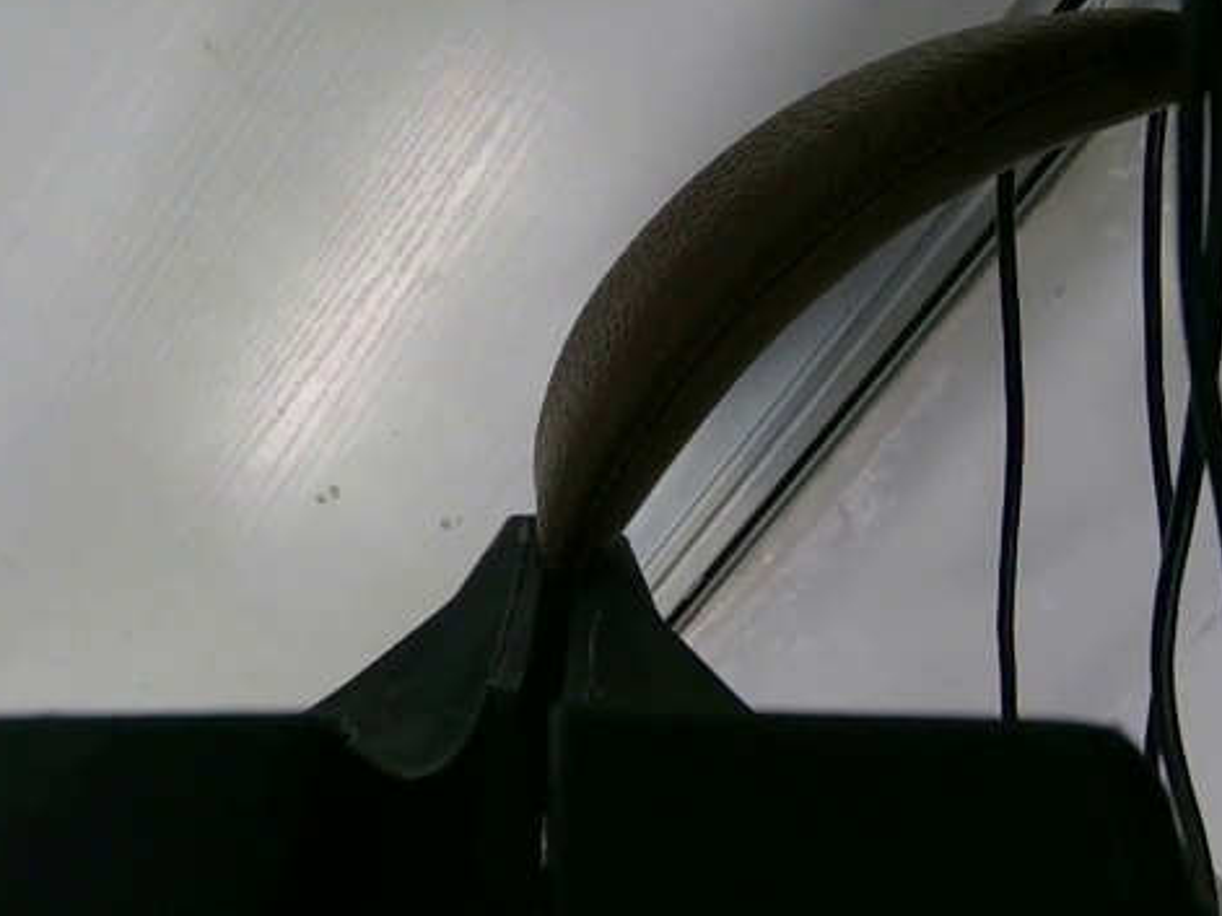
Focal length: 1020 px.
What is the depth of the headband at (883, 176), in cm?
11.5
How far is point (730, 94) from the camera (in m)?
0.30
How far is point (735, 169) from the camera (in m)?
0.12
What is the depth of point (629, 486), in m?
0.12
